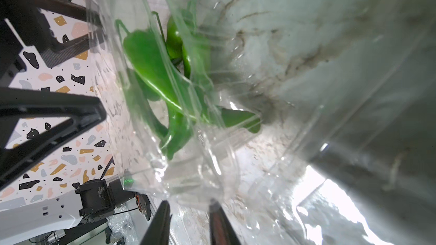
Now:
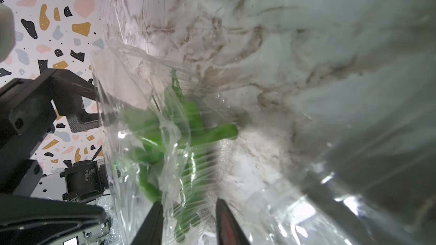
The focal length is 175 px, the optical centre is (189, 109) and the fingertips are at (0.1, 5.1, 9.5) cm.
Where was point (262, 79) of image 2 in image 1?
[248, 76]
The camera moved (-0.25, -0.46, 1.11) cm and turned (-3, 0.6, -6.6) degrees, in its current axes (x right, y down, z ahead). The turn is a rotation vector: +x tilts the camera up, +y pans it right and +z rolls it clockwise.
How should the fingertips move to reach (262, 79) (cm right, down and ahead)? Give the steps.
In image 1: (248, 76)
Lens distortion: small
Corrected for the turn = (248, 76) rotated by (3, -0.6, 6.6) degrees = (251, 74)
Parallax in x = 251 − 262 = -11 px
Pixels from centre = 251 − 189 = 62 px
Depth = (focal length × move right − pixels from centre × move ahead) / parallax = (175 × (-0.25) − 62 × 1.11) / (-11) = (-43.75 − 68.82) / (-11) = -112.57 / (-11) = 10.2 cm
Right of the camera = (x − centre x) × depth / focal length = (262 − 189) × 10.2 / 175 = 4.3 cm
Down from the camera = (y − centre y) × depth / focal length = (79 − 109) × 10.2 / 175 = -1.7 cm
Offset = (right, down, depth) − fingertips = (4.3, -1.7, 10.2) − (0.1, 5.1, 9.5) = (4.2, -6.8, 0.7) cm
Would the fingertips close on that exact spot? no
